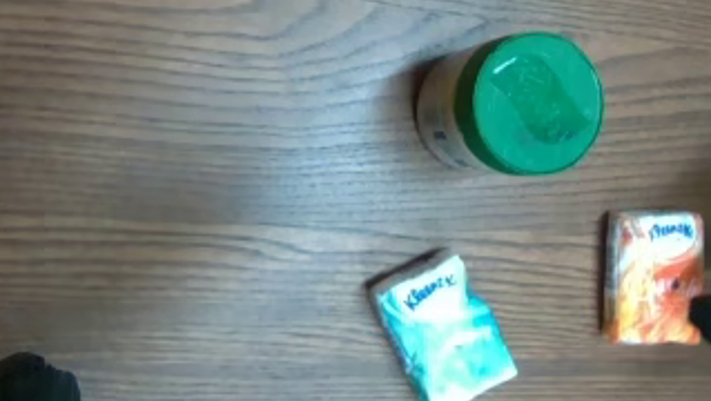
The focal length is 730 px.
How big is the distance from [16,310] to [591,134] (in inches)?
11.23

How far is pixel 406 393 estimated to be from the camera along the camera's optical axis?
406 mm

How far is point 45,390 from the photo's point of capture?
97 mm

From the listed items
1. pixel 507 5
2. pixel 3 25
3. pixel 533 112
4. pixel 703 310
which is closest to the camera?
pixel 533 112

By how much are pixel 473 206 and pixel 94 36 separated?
0.712 feet

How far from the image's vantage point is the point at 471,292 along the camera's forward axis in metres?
0.38

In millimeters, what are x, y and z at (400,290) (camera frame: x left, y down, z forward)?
(-23, 45, 373)

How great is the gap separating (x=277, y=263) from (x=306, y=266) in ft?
0.05

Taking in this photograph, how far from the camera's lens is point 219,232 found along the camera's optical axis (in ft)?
1.24

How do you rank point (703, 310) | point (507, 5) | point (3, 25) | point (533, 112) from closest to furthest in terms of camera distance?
point (533, 112)
point (3, 25)
point (703, 310)
point (507, 5)

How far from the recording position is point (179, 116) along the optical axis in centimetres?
37.0

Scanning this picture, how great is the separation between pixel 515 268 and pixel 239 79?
0.19m

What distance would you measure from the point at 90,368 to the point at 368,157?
0.17 m

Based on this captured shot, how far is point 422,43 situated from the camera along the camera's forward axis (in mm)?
393

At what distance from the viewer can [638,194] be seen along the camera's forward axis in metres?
0.43

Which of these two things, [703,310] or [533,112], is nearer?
[533,112]

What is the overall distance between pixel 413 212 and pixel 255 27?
130 mm

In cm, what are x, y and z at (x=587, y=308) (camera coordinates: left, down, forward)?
(-13.8, 6.4, 42.6)

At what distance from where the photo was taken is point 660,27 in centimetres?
42.4

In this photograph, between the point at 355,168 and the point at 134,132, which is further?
the point at 355,168

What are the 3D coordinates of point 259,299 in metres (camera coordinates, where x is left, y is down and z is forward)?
(0.049, 0.051, 0.385)

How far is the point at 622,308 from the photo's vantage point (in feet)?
1.31

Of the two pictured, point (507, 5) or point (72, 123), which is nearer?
point (72, 123)
